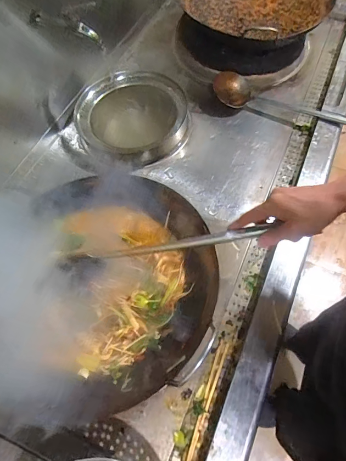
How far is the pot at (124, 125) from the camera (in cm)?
92.3
